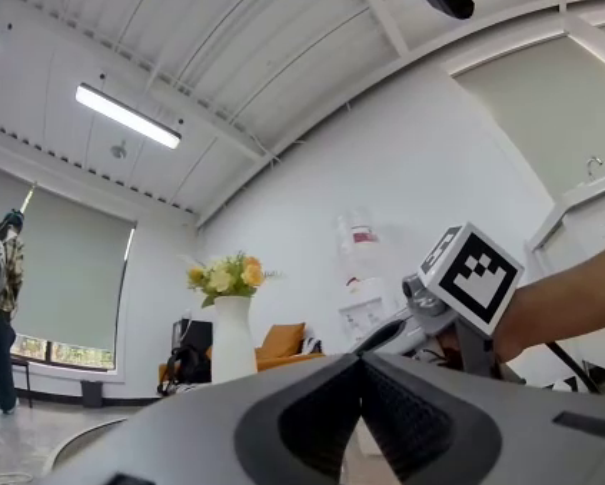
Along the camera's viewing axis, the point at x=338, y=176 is 1850 mm out.
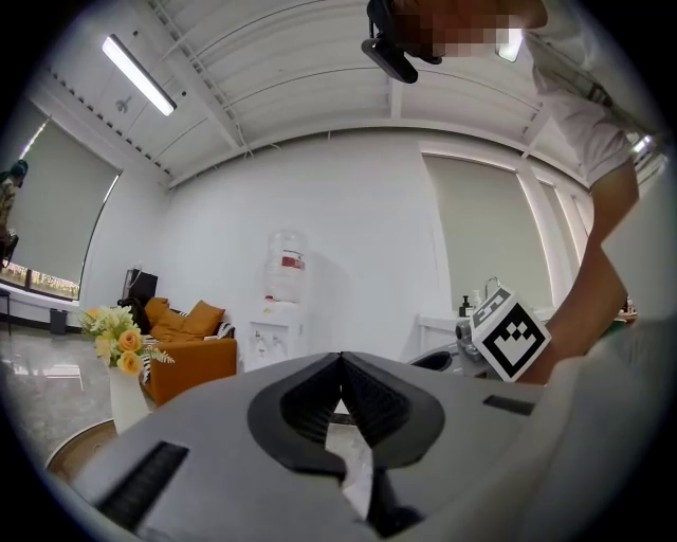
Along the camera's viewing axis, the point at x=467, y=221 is 1231 mm out.
